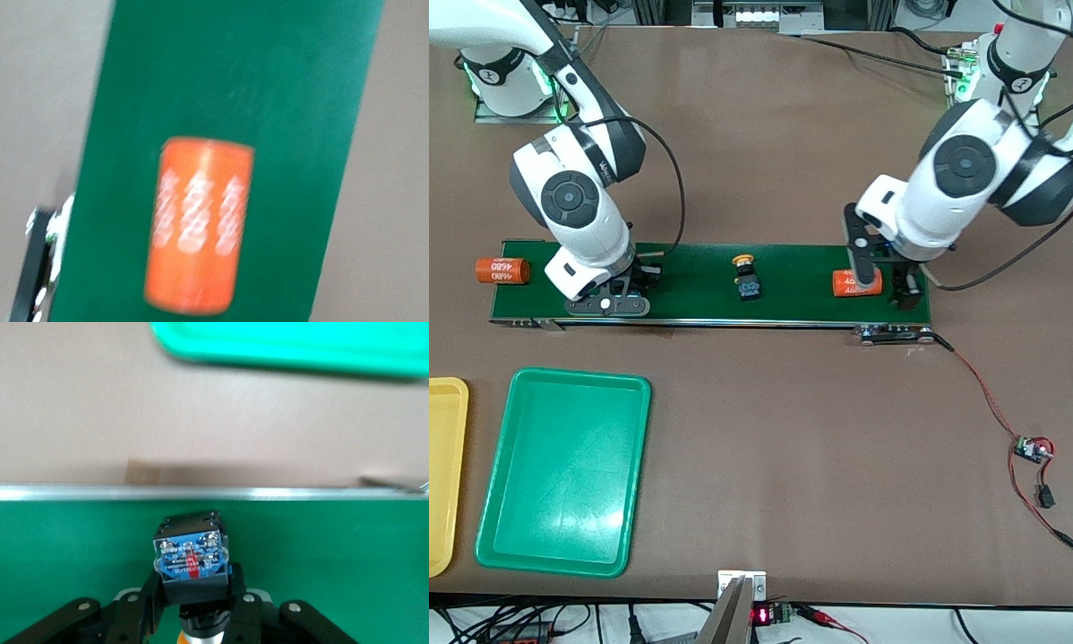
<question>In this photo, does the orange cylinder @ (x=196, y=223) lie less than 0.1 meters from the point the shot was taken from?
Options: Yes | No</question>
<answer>No</answer>
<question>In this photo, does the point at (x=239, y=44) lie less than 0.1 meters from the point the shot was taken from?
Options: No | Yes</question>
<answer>No</answer>
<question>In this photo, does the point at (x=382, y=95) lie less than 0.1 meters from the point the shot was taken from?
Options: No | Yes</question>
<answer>No</answer>
